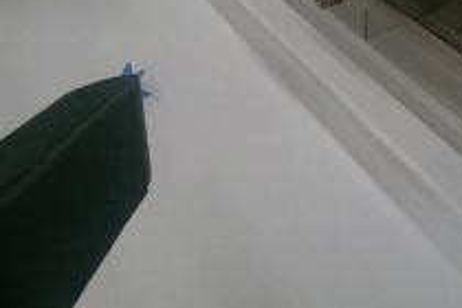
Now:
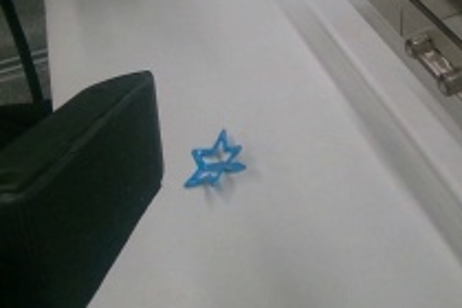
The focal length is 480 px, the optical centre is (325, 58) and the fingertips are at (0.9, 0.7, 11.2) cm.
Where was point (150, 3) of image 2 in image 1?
out of view
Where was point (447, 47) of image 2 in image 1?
out of view
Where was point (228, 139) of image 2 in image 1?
[133, 69]
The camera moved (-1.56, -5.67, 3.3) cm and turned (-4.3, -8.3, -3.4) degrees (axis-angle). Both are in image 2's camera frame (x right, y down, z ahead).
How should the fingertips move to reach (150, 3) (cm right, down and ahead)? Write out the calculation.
Match in image 1: out of view, so can't triangulate
Depth by eye ≈ 32.4 cm
Right of the camera = (x − centre x) × depth / focal length = (150 − 325) × 32.4 / 480 = -11.8 cm
Down from the camera = (y − centre y) × depth / focal length = (3 − 58) × 32.4 / 480 = -3.7 cm
Offset = (right, down, depth) − fingertips = (-11.8, -3.7, 32.4) − (0.9, 0.7, 11.2) = (-12.7, -4.4, 21.2) cm
Between the fingers? no
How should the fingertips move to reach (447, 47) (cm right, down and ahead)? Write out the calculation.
Match in image 1: out of view, so can't triangulate
Depth by eye ≈ 20.2 cm
Right of the camera = (x − centre x) × depth / focal length = (447 − 325) × 20.2 / 480 = 5.1 cm
Down from the camera = (y − centre y) × depth / focal length = (47 − 58) × 20.2 / 480 = -0.5 cm
Offset = (right, down, depth) − fingertips = (5.1, -0.5, 20.2) − (0.9, 0.7, 11.2) = (4.2, -1.2, 9.0) cm
Between the fingers? no
